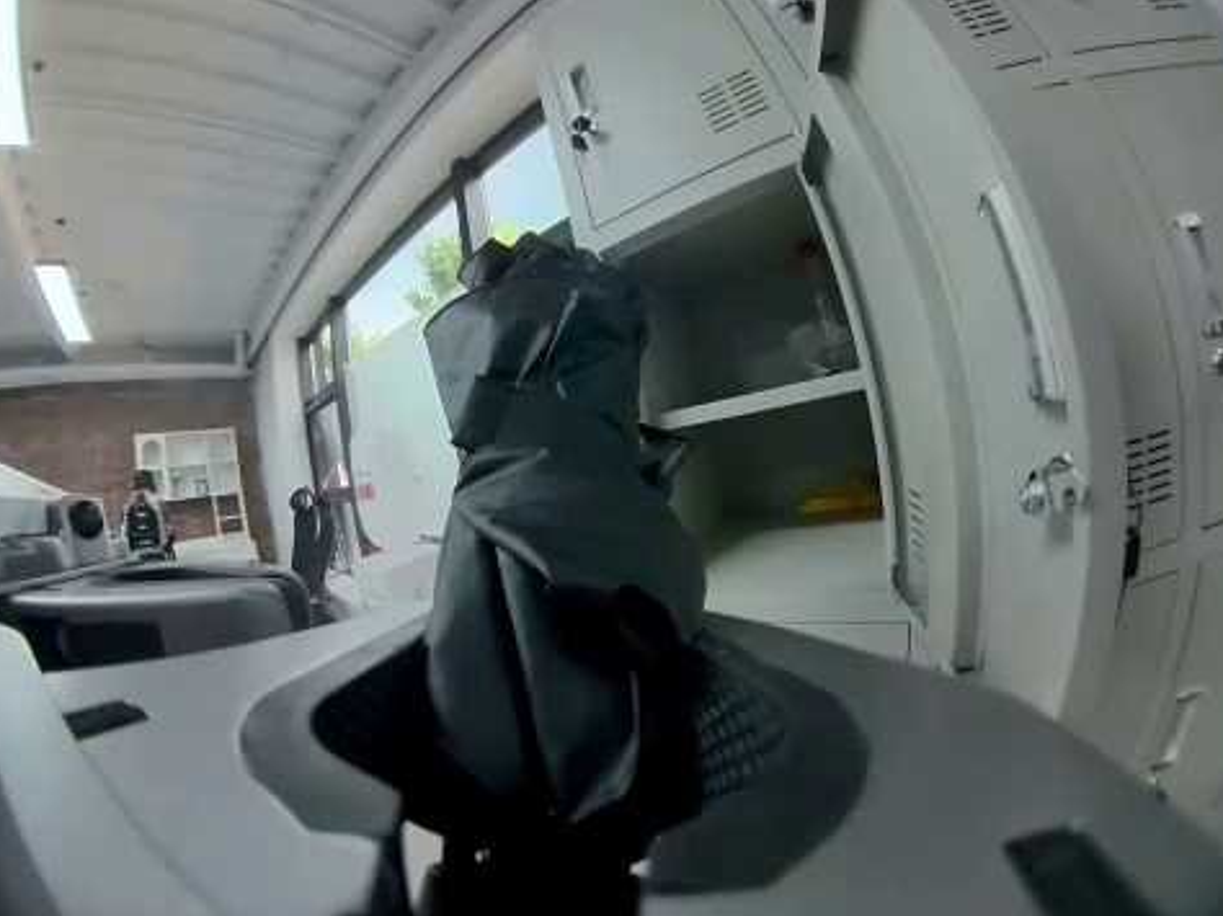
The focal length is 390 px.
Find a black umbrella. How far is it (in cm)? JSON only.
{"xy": [571, 584], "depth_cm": 7.4}
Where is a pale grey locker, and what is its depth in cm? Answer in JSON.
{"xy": [664, 78], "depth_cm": 37.9}
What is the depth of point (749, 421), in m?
0.72
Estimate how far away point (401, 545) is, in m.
1.30
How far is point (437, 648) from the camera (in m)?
0.07
